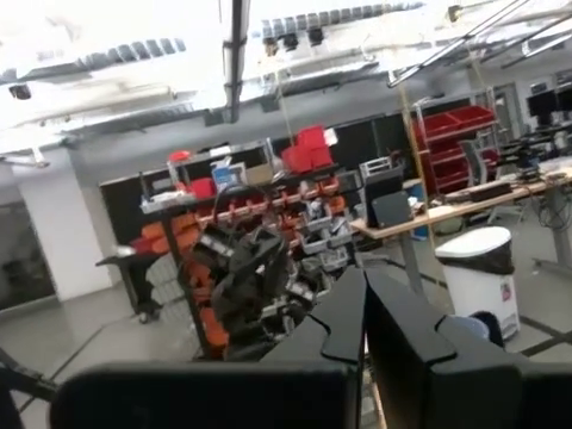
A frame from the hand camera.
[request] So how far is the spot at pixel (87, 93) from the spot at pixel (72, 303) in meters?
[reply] approximately 2.68 m
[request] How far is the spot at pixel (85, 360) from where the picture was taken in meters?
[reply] approximately 3.40 m
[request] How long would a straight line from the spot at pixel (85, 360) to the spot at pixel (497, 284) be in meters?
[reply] approximately 3.28 m
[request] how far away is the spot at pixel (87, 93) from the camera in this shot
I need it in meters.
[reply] approximately 4.12 m
